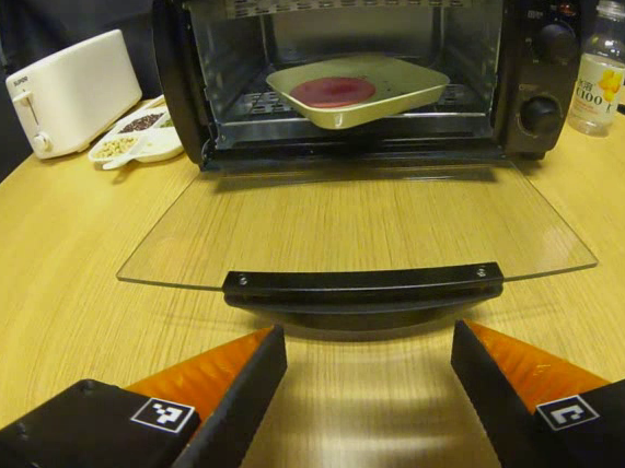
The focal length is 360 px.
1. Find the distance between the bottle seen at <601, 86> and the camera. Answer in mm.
239 mm
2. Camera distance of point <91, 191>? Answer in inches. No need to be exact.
13 in
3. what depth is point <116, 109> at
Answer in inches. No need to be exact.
18 in
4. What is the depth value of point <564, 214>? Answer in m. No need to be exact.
0.21 m
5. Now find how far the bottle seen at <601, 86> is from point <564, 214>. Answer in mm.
193 mm
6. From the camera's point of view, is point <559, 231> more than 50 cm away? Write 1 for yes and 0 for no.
0
